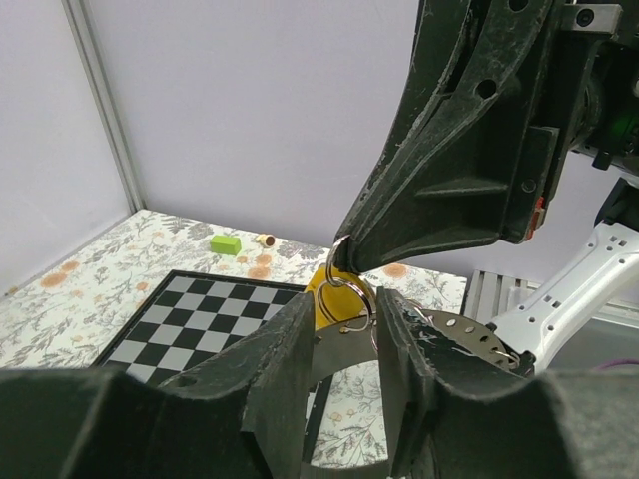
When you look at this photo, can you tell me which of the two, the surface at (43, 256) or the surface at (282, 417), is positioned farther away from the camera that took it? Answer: surface at (43, 256)
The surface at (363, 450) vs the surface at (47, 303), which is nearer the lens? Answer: surface at (363, 450)
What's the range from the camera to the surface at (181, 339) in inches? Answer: 24.0
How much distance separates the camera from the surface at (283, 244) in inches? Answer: 32.6
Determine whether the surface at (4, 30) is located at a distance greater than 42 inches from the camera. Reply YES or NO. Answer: NO.
